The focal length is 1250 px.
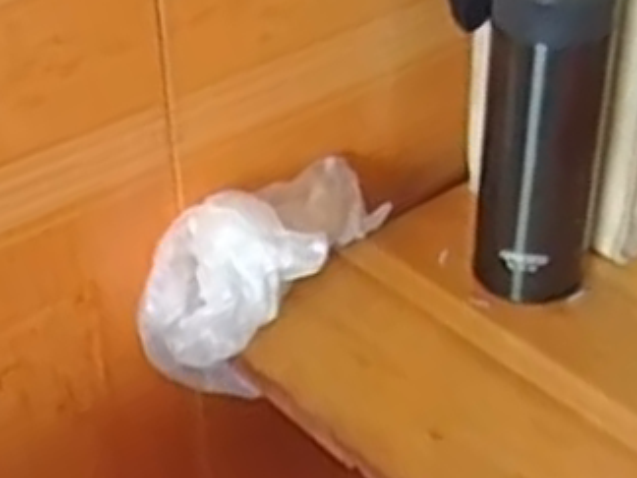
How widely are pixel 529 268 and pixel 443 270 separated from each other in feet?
0.19

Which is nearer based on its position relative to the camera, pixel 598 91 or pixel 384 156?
pixel 598 91

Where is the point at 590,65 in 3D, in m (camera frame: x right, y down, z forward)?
(0.141, -0.090, 0.652)

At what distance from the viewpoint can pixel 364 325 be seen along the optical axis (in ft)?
2.32

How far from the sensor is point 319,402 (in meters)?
0.66

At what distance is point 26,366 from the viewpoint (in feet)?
2.27

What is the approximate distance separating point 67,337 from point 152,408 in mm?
88

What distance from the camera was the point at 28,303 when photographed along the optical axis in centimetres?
67.2

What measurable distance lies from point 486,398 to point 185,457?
23.9 cm

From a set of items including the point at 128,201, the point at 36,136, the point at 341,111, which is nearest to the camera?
the point at 36,136

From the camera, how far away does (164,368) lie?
71.9 cm

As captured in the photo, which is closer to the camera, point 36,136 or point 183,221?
point 36,136

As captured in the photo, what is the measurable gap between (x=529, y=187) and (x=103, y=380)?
26.9cm

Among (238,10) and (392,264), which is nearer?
(238,10)

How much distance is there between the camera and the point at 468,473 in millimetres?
612

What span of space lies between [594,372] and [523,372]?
0.04 metres

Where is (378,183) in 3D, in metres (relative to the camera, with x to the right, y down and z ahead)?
(0.042, -0.039, 0.875)

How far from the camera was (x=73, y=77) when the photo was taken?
0.62m

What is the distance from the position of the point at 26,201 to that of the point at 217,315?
0.388 ft

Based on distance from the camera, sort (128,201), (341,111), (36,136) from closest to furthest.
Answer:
(36,136), (128,201), (341,111)

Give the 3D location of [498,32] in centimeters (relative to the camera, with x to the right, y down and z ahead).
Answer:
(9.4, -10.8, 65.6)

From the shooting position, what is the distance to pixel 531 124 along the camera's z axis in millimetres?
670

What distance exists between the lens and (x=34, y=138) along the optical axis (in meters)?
0.63
